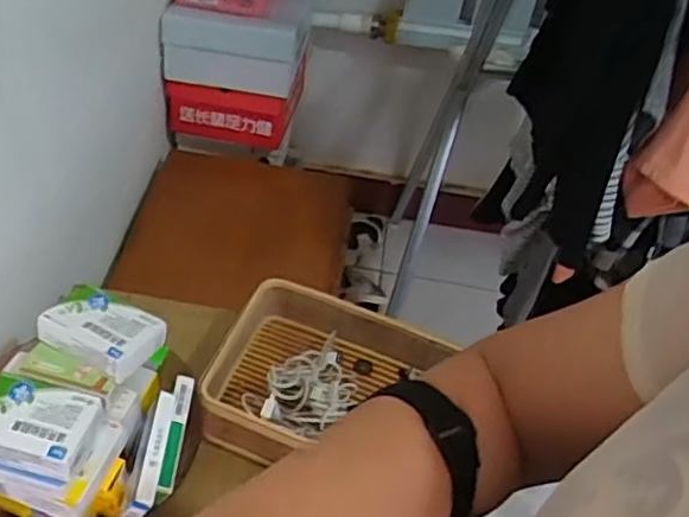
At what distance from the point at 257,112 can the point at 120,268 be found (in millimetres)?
392

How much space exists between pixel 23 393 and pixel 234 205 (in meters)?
0.811

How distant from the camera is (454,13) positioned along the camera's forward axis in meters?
1.452

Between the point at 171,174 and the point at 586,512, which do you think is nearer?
the point at 586,512

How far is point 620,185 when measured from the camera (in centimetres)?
83.6

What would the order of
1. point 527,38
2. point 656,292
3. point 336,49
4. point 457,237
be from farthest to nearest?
point 457,237, point 336,49, point 527,38, point 656,292

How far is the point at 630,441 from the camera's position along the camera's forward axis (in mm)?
288

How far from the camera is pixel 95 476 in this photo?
665mm

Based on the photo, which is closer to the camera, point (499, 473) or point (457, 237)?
point (499, 473)

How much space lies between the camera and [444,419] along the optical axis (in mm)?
370

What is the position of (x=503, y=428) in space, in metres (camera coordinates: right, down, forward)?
(0.081, 0.087, 0.373)

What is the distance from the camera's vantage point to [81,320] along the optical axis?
689 mm

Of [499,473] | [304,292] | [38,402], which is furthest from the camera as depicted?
[304,292]

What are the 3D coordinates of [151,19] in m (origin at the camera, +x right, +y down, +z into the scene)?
(-0.324, -0.401, 1.186)

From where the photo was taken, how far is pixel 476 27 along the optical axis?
1.421m

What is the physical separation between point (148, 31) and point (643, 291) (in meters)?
1.055

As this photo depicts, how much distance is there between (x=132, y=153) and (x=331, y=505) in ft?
3.587

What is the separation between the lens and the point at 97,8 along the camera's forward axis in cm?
108.4

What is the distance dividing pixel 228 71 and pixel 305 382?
2.210 feet

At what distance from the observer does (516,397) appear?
1.235 ft

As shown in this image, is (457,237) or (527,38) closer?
(527,38)

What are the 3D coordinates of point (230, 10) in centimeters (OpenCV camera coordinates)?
(-20.7, -45.2, 129.6)

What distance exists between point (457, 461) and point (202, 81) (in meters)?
1.064
